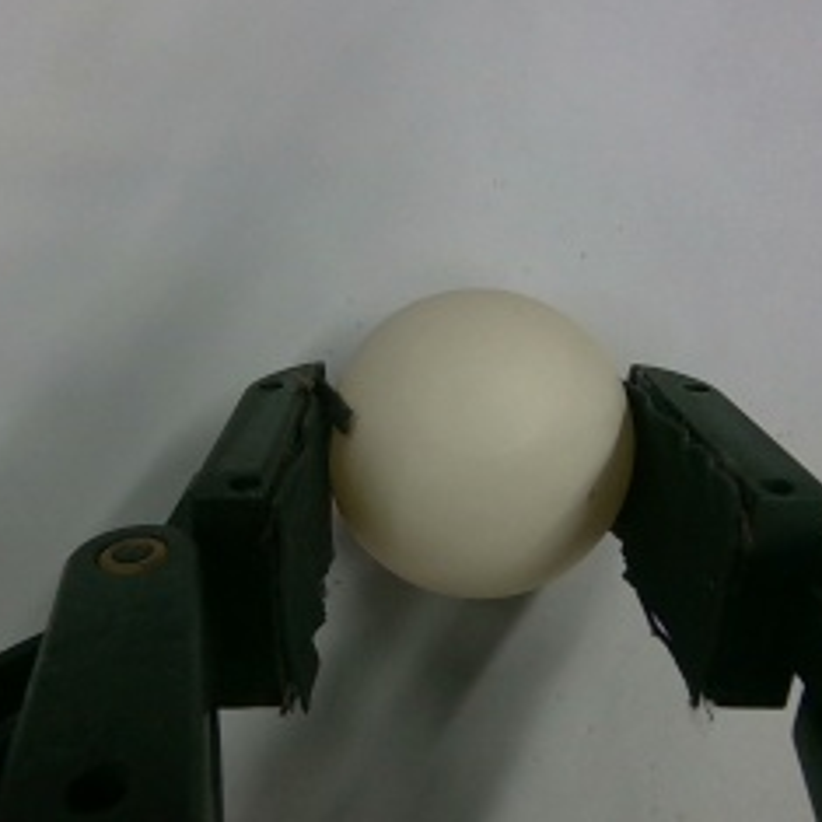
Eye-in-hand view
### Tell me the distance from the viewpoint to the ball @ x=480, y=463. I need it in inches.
3.0 inches

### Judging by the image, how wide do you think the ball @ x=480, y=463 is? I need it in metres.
0.033 metres

